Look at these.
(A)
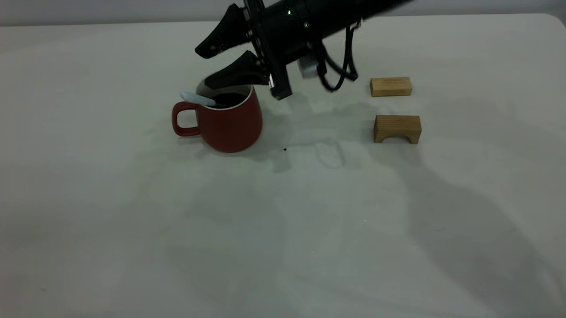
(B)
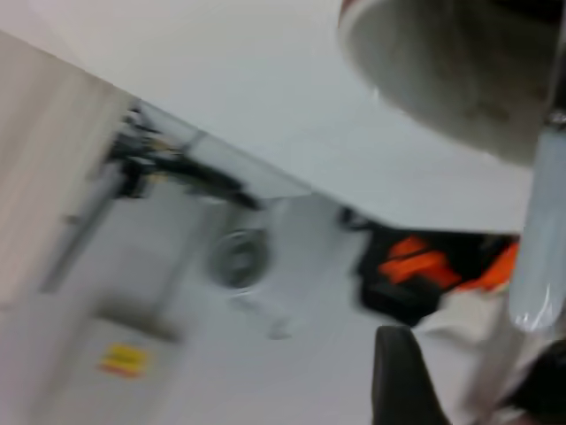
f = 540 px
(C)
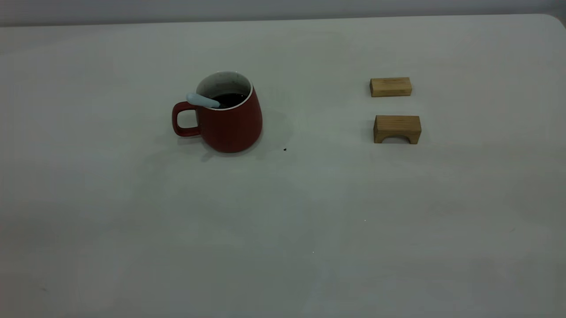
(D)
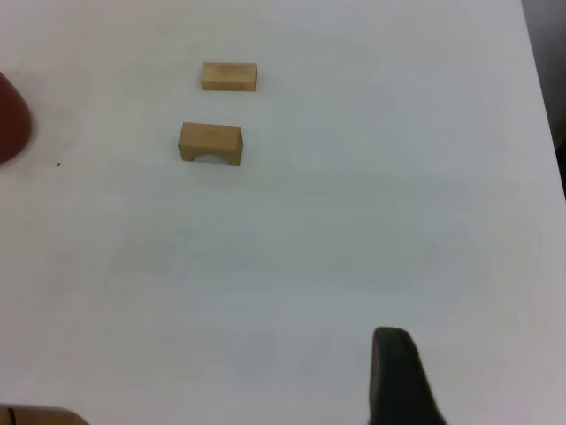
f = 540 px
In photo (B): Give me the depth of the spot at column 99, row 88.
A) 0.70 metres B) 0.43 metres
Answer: A) 0.70 metres
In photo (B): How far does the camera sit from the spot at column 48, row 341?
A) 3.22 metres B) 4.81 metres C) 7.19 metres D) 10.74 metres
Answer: A) 3.22 metres
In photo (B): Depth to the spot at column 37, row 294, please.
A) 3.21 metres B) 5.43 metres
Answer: A) 3.21 metres
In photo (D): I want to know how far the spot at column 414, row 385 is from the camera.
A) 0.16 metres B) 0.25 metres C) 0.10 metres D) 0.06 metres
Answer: C) 0.10 metres
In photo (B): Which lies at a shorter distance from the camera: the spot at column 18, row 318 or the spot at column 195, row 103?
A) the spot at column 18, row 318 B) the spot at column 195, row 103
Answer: B) the spot at column 195, row 103
